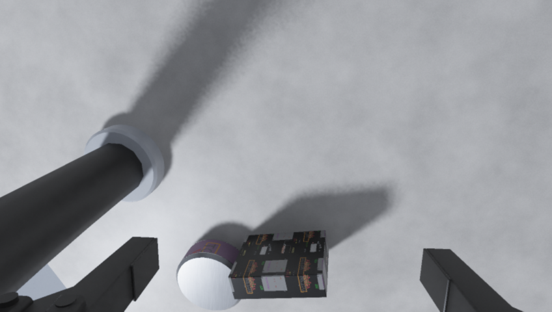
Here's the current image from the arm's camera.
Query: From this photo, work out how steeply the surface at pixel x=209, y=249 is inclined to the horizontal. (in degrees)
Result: 90 degrees.
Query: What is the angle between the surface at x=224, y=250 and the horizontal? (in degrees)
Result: 90 degrees.
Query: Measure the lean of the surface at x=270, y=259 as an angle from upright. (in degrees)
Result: 0 degrees.
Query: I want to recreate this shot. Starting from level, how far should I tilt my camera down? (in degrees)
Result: 67 degrees.
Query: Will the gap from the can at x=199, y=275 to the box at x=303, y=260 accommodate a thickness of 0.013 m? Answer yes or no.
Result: No.
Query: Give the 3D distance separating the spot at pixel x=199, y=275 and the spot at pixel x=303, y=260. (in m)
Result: 0.135 m.
